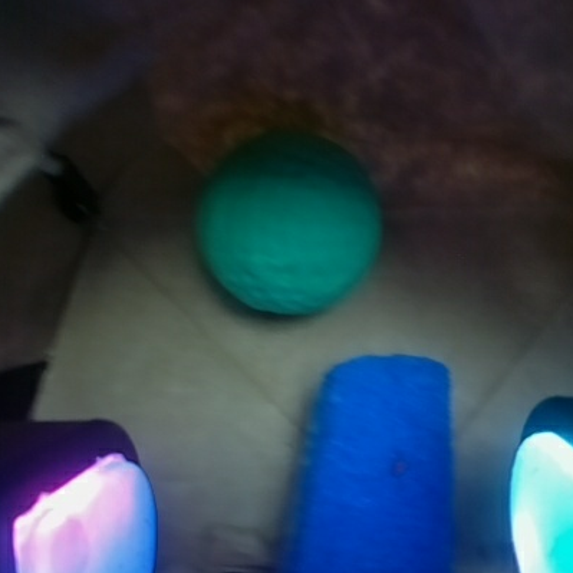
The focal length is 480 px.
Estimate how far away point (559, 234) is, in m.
0.122
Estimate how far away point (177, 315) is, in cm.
11.5
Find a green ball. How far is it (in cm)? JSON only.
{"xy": [289, 221], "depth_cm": 9.2}
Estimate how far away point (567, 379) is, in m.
0.107
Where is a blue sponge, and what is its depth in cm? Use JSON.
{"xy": [371, 493], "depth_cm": 7.7}
